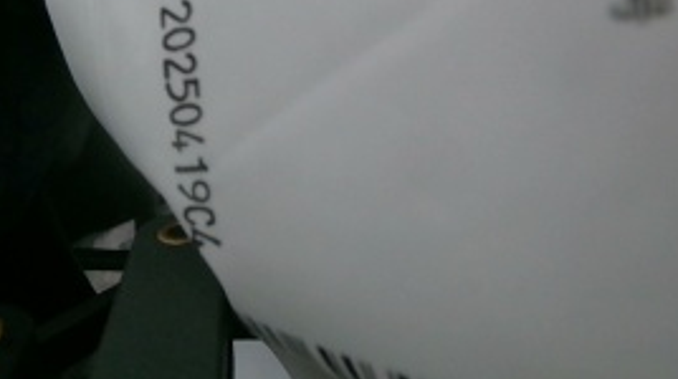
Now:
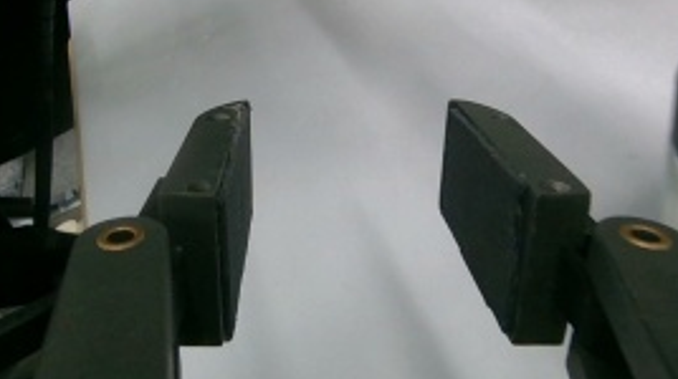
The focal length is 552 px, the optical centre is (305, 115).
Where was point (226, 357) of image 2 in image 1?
out of view
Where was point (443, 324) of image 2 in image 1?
out of view
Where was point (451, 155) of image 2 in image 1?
on the gripper
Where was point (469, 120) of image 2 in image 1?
on the gripper
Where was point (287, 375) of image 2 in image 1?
out of view
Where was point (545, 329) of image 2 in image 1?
on the gripper
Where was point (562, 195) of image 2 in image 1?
on the gripper
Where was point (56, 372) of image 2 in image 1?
on the gripper
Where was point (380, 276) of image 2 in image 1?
out of view
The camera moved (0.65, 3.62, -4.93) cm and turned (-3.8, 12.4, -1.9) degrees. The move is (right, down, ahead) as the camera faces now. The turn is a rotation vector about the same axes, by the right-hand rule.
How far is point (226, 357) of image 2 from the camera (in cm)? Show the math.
Match in image 1: out of view, so can't triangulate
Estimated depth ≈ 18.2 cm
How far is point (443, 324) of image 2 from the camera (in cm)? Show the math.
Match in image 1: out of view, so can't triangulate
Estimated depth ≈ 16.3 cm
